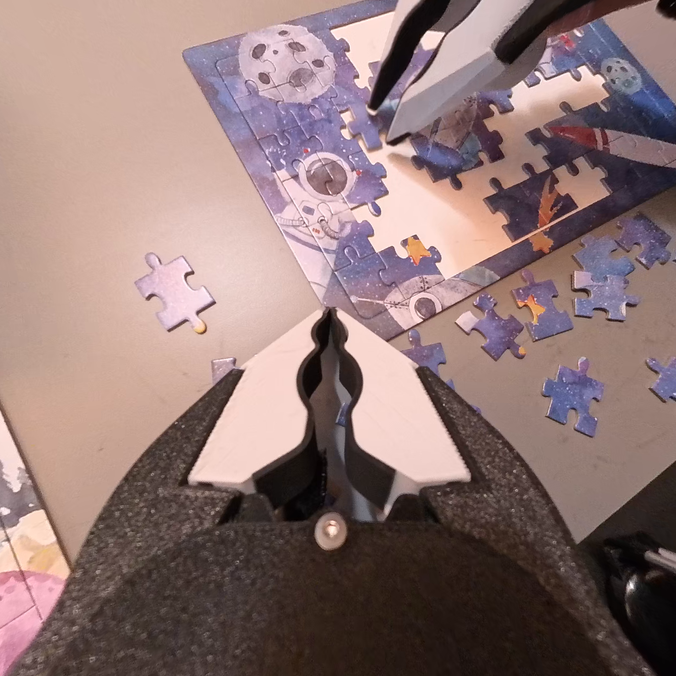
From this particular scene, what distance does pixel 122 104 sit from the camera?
0.168 m

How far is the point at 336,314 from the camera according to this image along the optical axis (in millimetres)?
129

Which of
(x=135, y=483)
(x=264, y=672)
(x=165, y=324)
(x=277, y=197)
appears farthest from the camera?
(x=277, y=197)

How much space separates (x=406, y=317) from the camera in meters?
0.161

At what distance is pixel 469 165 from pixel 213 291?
17.3 centimetres

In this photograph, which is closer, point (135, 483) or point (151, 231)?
point (135, 483)

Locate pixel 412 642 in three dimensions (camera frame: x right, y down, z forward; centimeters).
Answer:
(1.0, 4.1, 4.0)

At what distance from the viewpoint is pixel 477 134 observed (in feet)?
0.634

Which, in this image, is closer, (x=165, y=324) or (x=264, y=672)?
(x=264, y=672)

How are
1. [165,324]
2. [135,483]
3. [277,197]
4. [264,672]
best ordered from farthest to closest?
[277,197] > [165,324] > [135,483] > [264,672]

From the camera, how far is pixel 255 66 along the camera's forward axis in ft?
0.607

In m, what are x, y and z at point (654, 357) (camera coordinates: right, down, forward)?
(0.183, 0.011, 0.173)

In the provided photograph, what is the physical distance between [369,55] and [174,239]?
0.180 metres

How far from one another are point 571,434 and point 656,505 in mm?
47

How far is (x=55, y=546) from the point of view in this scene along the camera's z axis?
121mm

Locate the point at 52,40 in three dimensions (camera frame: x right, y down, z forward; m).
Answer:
(-0.168, -0.175, 0.172)

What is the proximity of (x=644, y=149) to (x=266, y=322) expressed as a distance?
28.2cm

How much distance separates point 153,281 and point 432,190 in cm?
16.6

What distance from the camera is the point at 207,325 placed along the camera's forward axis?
0.148m

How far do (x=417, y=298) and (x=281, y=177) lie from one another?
105 mm

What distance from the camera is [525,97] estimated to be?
205mm

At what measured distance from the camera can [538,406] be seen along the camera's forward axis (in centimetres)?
15.9
